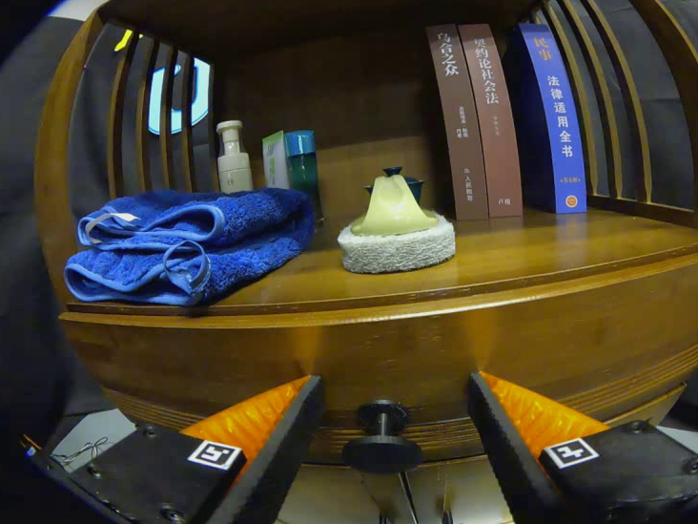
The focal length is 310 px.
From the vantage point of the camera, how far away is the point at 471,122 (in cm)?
27.0

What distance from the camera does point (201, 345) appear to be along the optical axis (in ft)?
0.457

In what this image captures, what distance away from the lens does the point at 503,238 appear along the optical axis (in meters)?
0.206

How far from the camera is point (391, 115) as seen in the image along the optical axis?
429 millimetres

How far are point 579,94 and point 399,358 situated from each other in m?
0.388

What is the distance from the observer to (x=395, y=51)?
15.40 inches

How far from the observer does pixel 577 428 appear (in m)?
0.066

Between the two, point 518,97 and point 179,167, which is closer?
point 518,97

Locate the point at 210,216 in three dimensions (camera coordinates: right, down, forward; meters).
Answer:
(-0.087, -0.031, 0.178)

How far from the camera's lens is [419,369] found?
124 mm

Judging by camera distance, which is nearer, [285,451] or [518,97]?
[285,451]

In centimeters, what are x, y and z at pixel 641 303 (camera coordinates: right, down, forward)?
(13.9, 2.5, 10.0)

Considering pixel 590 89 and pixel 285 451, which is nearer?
pixel 285 451

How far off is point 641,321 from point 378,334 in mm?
134

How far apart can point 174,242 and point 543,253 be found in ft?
0.718

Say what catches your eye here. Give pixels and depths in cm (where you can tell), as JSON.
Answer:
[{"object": "soft cone", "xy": [392, 206], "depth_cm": 17.7}, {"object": "glossy countertop", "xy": [544, 256], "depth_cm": 15.0}, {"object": "single dark round knob", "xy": [380, 442]}, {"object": "drawer", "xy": [256, 361], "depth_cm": 13.5}, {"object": "cabinet", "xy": [392, 346], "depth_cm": 12.3}]

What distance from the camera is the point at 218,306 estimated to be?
0.505 ft

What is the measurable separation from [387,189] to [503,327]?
0.118 m
